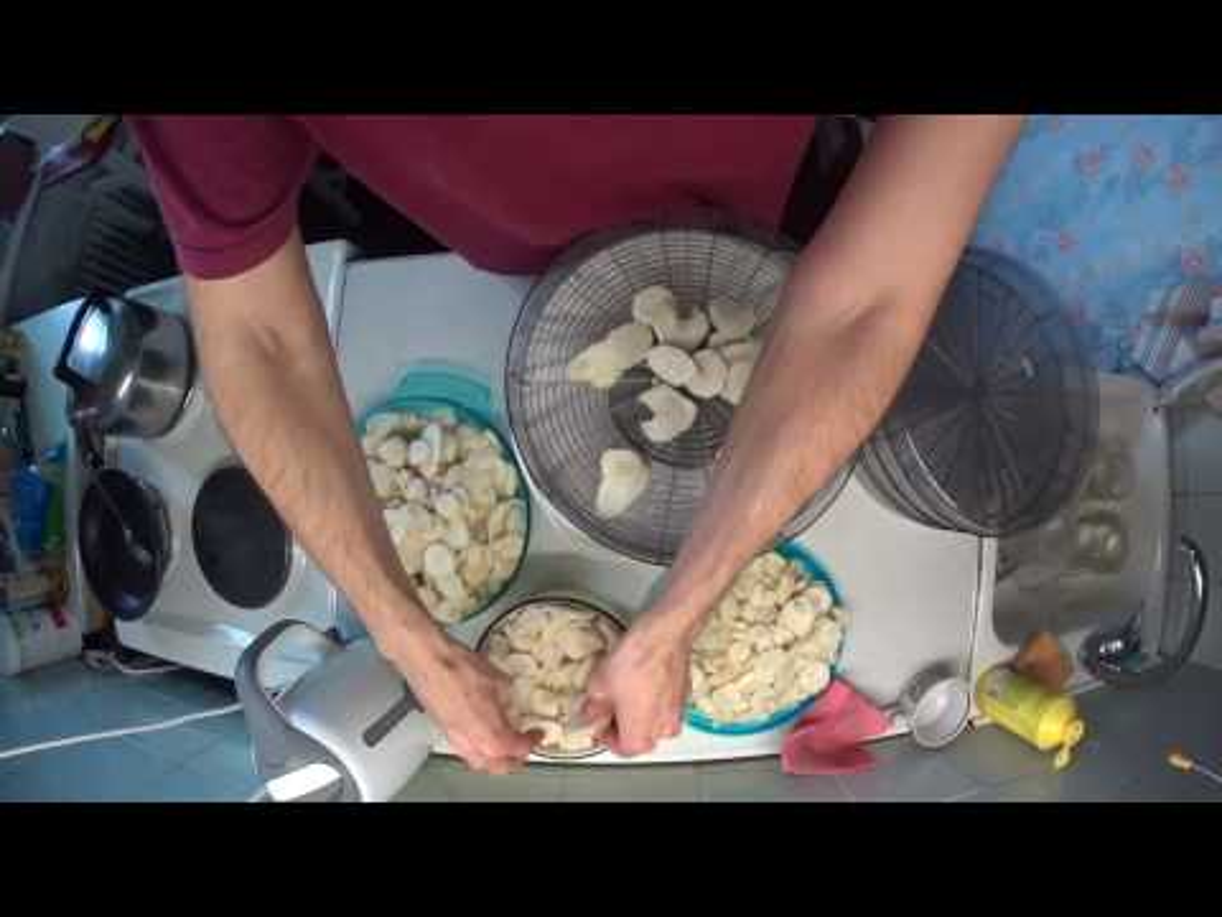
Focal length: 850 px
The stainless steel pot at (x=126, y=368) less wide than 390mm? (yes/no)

Yes.

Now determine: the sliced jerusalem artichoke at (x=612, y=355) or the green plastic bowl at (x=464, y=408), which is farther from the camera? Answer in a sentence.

I'd go with the green plastic bowl.

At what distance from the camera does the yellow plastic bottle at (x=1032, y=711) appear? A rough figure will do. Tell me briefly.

Estimated at 843mm.

